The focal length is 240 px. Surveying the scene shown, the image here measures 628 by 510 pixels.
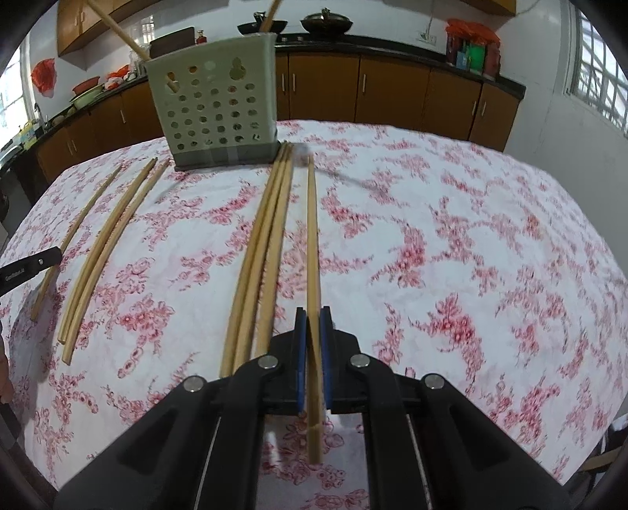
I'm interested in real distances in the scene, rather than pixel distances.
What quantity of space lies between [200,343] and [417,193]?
9.05 inches

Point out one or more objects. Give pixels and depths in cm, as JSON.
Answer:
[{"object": "perforated green utensil holder", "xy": [220, 102], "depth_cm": 19.3}]

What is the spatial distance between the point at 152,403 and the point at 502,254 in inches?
11.31

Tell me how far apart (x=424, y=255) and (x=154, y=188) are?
0.937 ft

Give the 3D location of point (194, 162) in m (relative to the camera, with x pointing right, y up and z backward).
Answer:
(-0.140, 0.111, -0.246)

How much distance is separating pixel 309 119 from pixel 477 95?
1.122 meters

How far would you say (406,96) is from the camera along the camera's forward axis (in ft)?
3.637

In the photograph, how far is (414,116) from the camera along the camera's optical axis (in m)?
1.201

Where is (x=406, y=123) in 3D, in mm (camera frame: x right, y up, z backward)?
(580, 817, -1246)

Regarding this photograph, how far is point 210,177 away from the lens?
0.237 meters

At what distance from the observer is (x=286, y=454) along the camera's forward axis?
0.087 meters

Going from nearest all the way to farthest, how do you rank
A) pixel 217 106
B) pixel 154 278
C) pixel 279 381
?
pixel 279 381
pixel 154 278
pixel 217 106

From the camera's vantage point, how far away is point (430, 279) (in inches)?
6.07

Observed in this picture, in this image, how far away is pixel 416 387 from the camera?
68 millimetres

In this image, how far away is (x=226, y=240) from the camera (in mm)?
175

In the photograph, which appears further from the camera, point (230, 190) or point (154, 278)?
point (230, 190)

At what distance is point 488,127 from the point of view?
1154 millimetres

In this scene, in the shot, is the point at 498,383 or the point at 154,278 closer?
the point at 498,383
